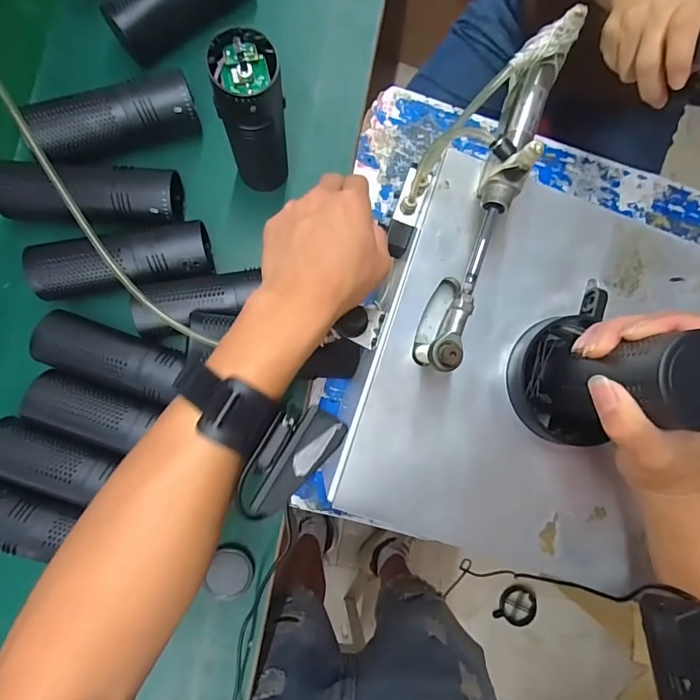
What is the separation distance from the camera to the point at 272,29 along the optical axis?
0.505 m

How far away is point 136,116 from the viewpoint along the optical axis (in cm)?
42.1

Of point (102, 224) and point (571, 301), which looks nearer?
point (571, 301)

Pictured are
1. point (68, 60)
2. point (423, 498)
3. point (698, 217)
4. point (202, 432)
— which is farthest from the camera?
point (698, 217)

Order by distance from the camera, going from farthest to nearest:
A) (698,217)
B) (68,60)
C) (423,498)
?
(698,217)
(68,60)
(423,498)

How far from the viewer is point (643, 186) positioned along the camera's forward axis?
1.783ft

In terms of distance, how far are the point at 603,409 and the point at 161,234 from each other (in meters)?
0.394

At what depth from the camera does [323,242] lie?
0.265 metres

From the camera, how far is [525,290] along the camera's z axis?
1.143 ft

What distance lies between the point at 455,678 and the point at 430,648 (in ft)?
0.130

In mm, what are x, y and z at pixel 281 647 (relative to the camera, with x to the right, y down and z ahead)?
(-87, 382, 548)

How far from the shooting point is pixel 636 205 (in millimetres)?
542

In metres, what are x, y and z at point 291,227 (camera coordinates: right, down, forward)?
(-0.038, -0.079, 0.275)

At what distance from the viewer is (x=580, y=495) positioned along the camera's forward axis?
0.339 m

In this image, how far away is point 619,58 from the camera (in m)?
0.383

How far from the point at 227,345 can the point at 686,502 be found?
0.301 meters

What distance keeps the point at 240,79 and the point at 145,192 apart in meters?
0.152

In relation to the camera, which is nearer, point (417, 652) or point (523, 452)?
point (523, 452)

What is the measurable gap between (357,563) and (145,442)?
1078 millimetres

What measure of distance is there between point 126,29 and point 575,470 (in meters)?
0.582

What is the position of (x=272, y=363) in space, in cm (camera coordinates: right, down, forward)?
(-4.4, 0.7, 24.1)

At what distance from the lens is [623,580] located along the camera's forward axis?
333 mm
